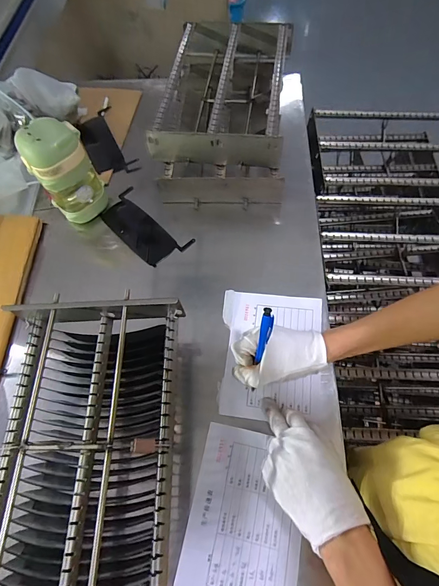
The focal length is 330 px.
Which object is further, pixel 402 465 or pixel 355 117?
pixel 355 117

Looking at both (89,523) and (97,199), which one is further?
(97,199)

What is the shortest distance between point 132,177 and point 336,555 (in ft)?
2.028

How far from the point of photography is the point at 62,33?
162.1cm

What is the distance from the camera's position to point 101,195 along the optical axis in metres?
0.567

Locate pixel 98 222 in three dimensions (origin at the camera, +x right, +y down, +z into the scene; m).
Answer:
(-0.216, -0.127, 0.598)

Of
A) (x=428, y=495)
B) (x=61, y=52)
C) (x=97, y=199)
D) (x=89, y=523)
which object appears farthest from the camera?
(x=61, y=52)

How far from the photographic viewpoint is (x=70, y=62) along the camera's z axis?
5.615 feet

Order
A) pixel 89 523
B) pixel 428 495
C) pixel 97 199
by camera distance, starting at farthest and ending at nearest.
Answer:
1. pixel 97 199
2. pixel 89 523
3. pixel 428 495

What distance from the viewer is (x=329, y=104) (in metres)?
2.375

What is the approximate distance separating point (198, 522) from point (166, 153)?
1.694 ft

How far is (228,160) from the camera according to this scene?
0.537m

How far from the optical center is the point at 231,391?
44.3 centimetres

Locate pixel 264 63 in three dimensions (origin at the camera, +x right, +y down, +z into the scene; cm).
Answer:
(8.8, -45.2, 66.0)

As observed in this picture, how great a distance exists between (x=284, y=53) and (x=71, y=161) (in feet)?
1.493

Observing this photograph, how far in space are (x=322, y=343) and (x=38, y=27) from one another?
201.0 centimetres

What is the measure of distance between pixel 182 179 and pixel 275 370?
13.14 inches

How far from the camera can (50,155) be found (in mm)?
466

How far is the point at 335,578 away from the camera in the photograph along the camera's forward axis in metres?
0.281

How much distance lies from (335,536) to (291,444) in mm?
84

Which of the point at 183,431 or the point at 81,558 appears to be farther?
the point at 183,431

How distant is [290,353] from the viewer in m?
0.399

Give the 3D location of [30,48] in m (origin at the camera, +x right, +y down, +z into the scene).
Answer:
(-0.925, -1.192, 1.632)
